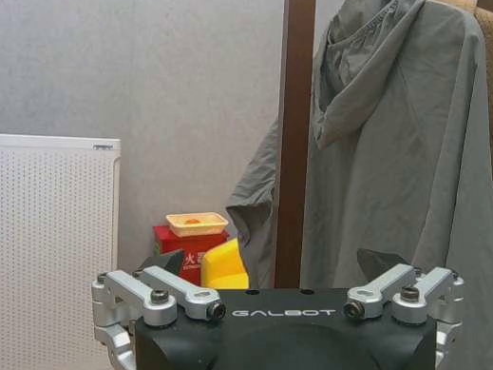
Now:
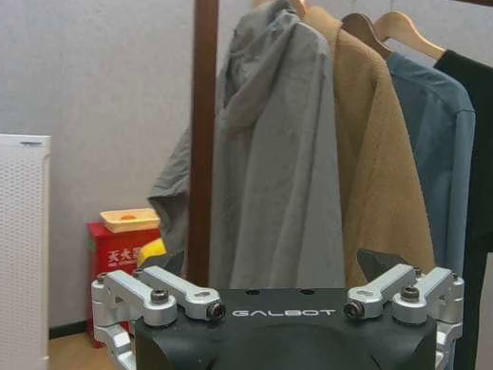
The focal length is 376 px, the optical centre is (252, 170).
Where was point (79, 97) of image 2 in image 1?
[148, 101]
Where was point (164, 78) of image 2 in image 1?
[231, 80]
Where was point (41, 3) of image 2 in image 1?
[114, 9]
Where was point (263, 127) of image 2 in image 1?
[373, 132]
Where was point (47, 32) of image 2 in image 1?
[120, 37]
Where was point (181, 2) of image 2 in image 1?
[249, 2]
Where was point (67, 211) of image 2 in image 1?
[135, 214]
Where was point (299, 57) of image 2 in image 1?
[429, 43]
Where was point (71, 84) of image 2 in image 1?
[141, 88]
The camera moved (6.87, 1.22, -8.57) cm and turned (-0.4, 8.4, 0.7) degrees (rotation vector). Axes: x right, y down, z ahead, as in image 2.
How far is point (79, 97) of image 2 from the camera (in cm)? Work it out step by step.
Match in image 1: (148, 101)
Lens distortion: small
With the camera's turn undone = (148, 101) rotated by (0.4, -8.4, -0.7) degrees = (85, 96)
Parallax in x = 85 - 79 = 6 px, too small to triangulate
Depth by eye: about 183.5 cm
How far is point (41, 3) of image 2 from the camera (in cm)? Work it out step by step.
Match in image 1: (114, 9)
Lens distortion: small
With the camera's turn undone = (114, 9) rotated by (0.4, -8.4, -0.7) degrees = (45, -3)
Parallax in y = -3 - 3 = -6 px, too small to triangulate
Depth by eye: about 169.5 cm
